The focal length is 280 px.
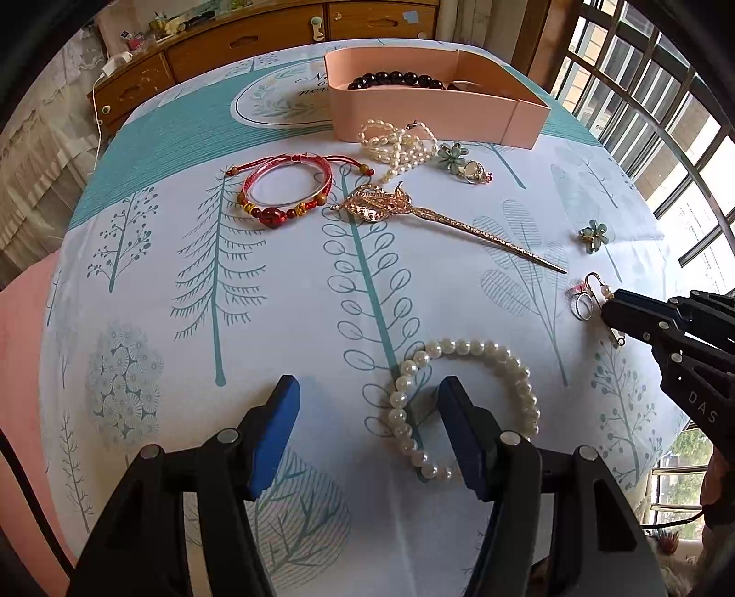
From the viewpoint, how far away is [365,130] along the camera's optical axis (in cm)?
16.4

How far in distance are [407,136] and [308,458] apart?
0.698 ft

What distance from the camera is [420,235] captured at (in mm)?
154

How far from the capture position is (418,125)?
0.524 feet

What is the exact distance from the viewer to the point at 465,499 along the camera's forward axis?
105mm

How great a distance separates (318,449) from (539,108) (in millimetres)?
277

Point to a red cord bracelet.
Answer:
(285, 193)

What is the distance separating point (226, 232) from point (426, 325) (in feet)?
0.43

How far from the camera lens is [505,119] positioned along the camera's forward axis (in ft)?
0.55

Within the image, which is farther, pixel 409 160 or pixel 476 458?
pixel 409 160

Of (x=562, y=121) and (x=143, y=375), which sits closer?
(x=143, y=375)

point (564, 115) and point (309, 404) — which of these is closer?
point (309, 404)

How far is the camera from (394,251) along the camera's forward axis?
5.90 inches

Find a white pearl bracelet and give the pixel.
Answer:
(464,347)

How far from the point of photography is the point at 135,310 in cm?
13.8

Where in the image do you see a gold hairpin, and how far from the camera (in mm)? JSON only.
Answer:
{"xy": [441, 221], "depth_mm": 151}

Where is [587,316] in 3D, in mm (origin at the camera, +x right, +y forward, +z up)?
(138, 136, -3)

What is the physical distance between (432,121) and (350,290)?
145 millimetres

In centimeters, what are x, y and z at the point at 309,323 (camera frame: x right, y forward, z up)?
(-2.7, 13.6, -0.6)

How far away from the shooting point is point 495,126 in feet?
0.57
